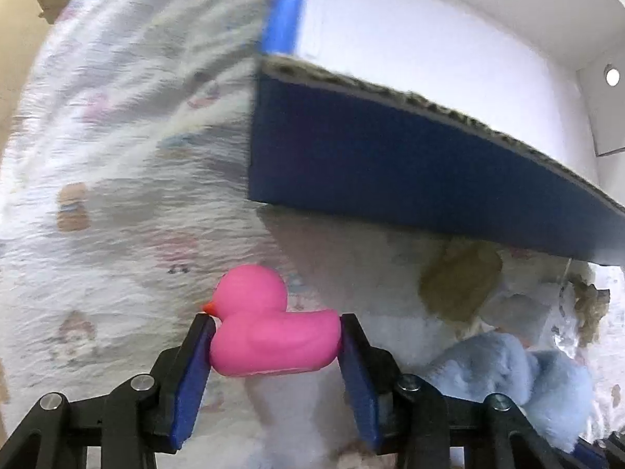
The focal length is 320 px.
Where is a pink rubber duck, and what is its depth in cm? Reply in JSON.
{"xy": [269, 330], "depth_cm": 9.7}
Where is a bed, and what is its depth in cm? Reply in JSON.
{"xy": [112, 173], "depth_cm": 13.7}
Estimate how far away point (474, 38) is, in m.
0.164
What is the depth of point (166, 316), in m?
0.126
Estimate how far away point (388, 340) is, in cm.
13.8
